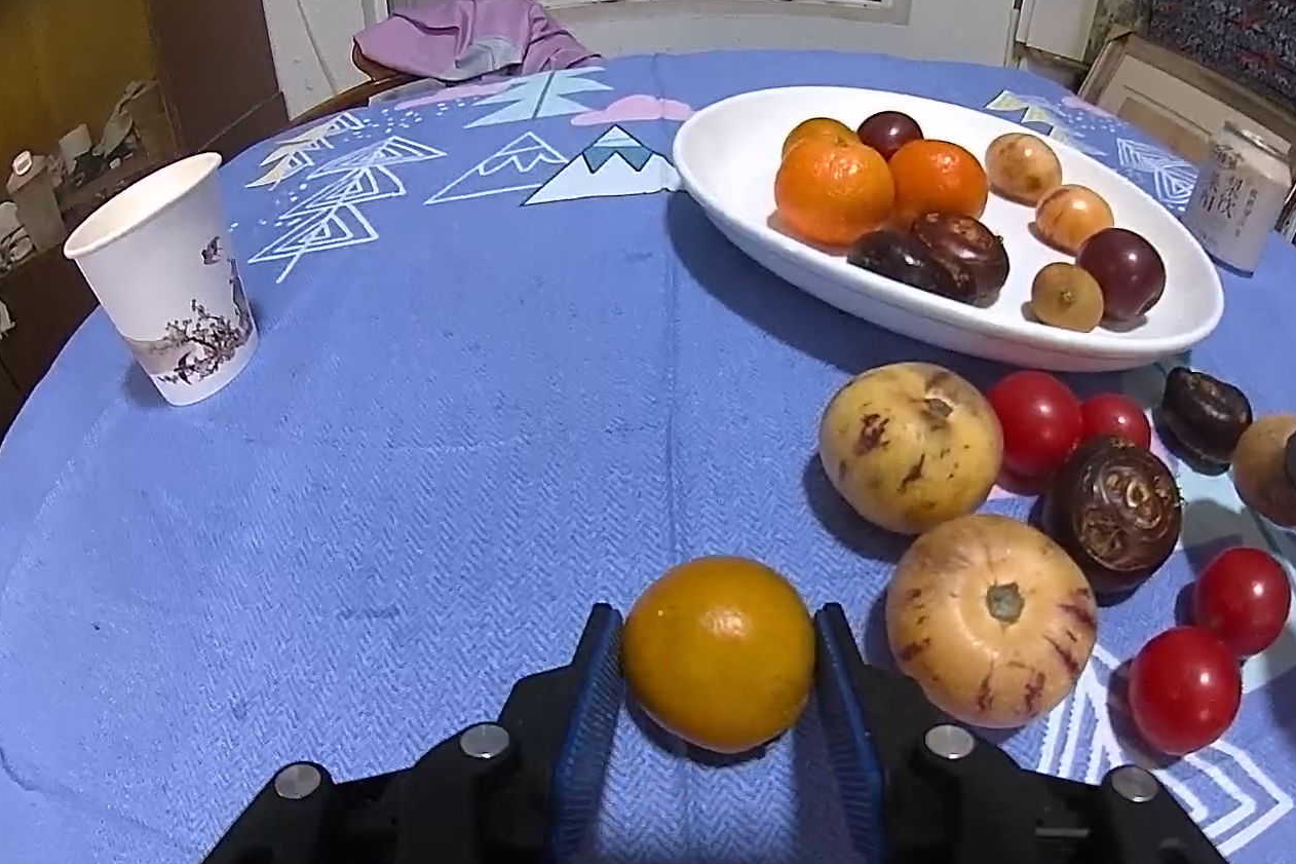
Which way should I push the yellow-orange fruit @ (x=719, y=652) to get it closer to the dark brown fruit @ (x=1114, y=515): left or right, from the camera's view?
right
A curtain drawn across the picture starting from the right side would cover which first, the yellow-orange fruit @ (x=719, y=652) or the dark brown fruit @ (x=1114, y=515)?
the dark brown fruit
